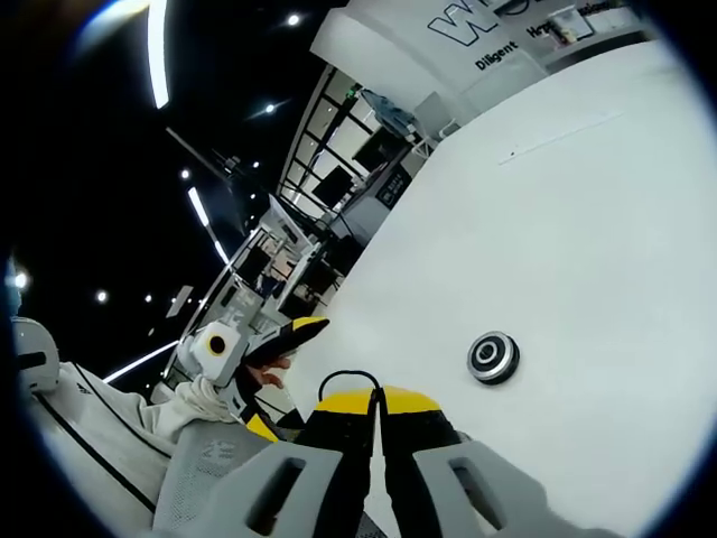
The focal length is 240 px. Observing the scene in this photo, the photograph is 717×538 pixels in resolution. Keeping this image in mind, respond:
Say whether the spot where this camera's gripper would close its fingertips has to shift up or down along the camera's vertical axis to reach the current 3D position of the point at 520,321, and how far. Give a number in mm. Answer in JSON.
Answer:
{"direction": "up", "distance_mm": 21}

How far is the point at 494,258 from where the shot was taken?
0.254 meters

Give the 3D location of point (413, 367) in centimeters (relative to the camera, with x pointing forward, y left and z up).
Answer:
(24.7, -4.8, -10.2)

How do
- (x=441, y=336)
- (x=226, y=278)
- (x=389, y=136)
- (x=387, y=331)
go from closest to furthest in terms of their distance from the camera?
(x=441, y=336)
(x=387, y=331)
(x=389, y=136)
(x=226, y=278)

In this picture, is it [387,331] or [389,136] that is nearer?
[387,331]

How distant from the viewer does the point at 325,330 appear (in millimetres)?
546

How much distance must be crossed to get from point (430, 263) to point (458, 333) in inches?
6.28

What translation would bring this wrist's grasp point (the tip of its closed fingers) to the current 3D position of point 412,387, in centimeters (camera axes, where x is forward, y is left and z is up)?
(10.2, -4.0, -5.6)

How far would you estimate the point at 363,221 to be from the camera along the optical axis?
244.3 cm

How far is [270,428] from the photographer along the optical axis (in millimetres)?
184

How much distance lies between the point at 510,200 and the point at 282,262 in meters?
4.769

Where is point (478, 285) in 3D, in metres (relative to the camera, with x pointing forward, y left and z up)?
(0.249, -0.123, -0.011)

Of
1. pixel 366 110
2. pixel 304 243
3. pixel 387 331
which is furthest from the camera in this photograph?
pixel 366 110

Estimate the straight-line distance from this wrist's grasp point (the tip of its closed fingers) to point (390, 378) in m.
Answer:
0.153

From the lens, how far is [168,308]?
353.0cm

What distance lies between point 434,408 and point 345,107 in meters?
4.050

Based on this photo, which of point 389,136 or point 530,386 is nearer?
point 530,386

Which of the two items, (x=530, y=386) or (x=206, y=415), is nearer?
(x=530, y=386)

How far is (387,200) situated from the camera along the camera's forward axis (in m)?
2.209

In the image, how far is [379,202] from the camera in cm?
216.5

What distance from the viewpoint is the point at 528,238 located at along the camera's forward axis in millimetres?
224

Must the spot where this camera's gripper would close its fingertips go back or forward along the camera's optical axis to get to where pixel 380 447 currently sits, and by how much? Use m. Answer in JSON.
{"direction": "forward", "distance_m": 0.070}

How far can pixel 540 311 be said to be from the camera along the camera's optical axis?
163 millimetres

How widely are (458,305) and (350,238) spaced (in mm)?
2559

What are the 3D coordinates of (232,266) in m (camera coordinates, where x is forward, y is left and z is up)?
(4.962, 3.283, 0.211)

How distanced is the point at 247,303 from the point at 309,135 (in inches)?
149.89

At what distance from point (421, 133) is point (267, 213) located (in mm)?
4381
